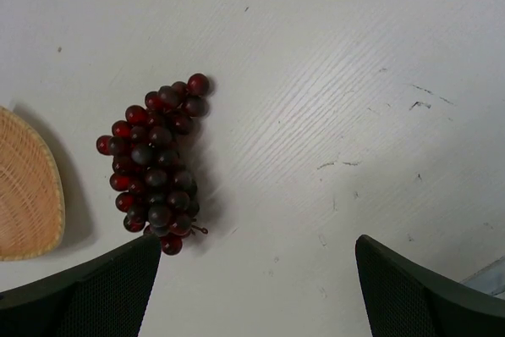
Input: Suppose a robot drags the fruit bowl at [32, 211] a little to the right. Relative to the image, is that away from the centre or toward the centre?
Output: toward the centre
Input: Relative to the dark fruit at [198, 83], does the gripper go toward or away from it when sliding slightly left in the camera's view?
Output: toward
